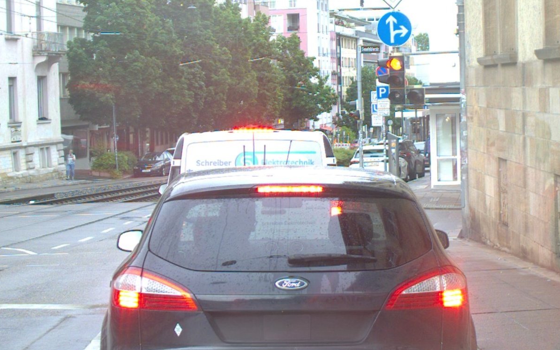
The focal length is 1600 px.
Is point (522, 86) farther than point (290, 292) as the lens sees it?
Yes

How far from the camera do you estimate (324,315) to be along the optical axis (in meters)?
6.96

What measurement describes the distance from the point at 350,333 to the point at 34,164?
73.6m

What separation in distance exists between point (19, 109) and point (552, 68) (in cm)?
6041

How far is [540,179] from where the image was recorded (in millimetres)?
20330

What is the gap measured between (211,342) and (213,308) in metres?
0.15

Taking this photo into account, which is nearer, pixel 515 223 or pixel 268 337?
pixel 268 337

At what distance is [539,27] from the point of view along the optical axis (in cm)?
2029

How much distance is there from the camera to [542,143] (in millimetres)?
20248

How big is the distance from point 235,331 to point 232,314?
0.31ft

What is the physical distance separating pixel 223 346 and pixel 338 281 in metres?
0.58

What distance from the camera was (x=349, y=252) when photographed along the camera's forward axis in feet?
22.9

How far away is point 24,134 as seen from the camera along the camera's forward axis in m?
78.1

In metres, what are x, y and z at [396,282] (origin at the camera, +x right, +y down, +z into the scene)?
(0.51, 0.47, 7.02)

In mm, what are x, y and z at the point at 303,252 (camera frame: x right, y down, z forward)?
(104, 336, 7000)

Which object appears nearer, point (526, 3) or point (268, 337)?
point (268, 337)

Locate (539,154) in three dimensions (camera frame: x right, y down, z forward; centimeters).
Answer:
(333, -27, 2053)

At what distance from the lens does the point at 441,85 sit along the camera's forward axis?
43223 mm

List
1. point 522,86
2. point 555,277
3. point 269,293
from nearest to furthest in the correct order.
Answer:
point 269,293
point 555,277
point 522,86

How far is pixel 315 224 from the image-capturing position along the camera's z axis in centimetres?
706

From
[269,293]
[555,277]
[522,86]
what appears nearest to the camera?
[269,293]

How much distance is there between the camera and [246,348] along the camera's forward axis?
22.8ft

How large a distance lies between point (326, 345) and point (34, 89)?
74.0m
